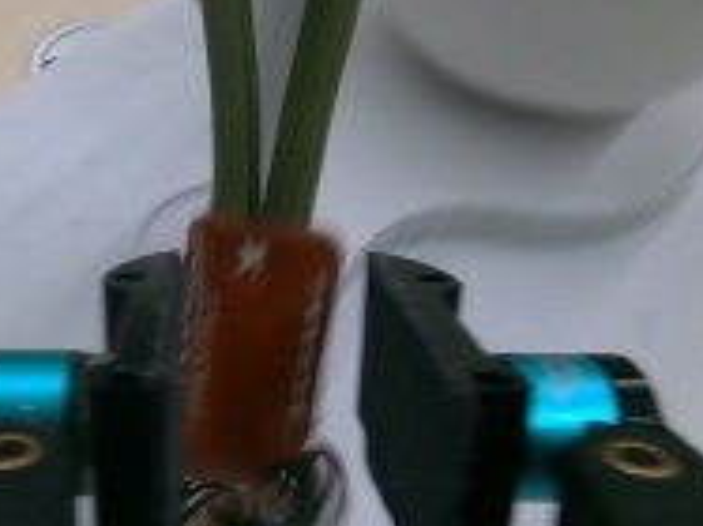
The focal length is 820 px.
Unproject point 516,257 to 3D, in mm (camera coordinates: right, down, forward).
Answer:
(49, -2, 266)

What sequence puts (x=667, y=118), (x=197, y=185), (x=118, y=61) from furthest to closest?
(x=667, y=118) > (x=118, y=61) > (x=197, y=185)

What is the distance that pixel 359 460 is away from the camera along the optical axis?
0.697 ft

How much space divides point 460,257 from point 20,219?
13.3 cm

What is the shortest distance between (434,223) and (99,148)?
10.5 cm

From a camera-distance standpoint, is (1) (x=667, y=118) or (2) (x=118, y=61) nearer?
(2) (x=118, y=61)

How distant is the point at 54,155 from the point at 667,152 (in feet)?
0.653

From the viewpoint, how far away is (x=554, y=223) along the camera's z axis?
26.6 cm

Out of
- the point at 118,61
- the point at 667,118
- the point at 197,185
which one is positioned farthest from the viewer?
the point at 667,118

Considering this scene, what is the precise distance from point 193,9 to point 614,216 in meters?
0.159

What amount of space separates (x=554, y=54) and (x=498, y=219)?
5.0 centimetres

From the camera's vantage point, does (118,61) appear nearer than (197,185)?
No

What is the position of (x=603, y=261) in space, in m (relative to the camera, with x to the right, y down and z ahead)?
(0.077, 0.000, 0.274)

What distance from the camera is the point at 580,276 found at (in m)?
0.268

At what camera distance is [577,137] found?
28.5cm

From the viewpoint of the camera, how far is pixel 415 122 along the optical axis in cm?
26.8

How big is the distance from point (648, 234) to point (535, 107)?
6.0 centimetres

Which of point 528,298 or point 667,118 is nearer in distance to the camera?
point 528,298

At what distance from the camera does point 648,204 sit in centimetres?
27.7

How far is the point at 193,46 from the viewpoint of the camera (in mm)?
283

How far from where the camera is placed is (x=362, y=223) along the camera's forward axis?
0.779 feet

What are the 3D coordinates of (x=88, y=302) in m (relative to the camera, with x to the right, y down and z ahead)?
(-0.072, 0.011, 0.216)

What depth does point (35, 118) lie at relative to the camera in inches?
9.73
